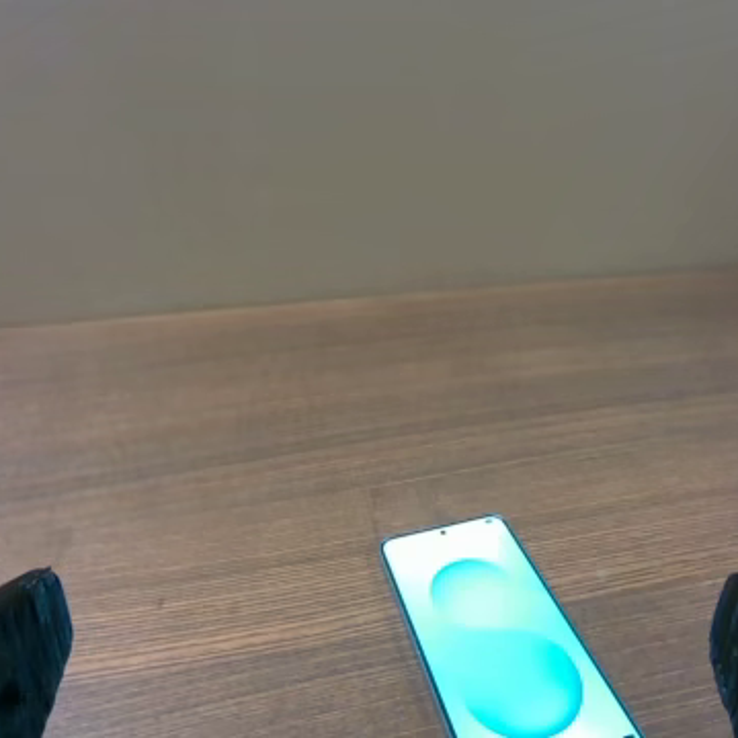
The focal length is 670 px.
The forward distance from the fingertips along the tool axis to the phone at [519, 685] is 4.5 in.
For the TCP to aim directly at the phone at [519, 685], the required in-plane correction is 1.9 in to the right and 6.4 in down.
